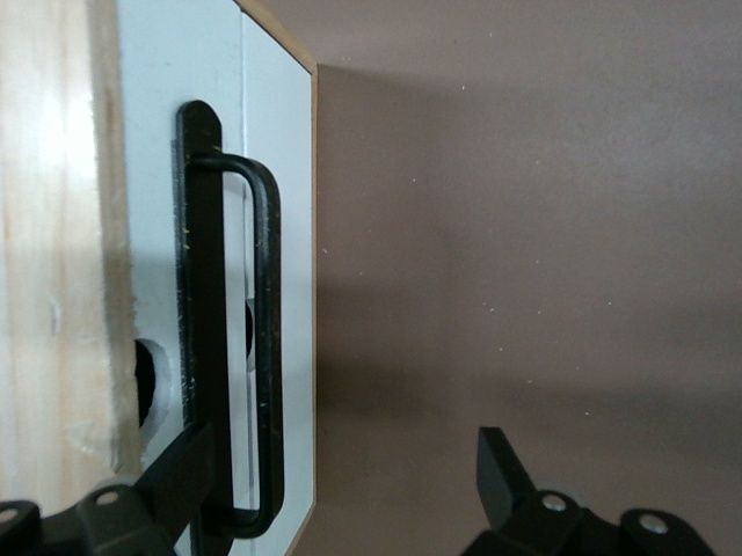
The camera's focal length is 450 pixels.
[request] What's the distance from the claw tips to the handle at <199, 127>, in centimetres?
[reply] 14 centimetres
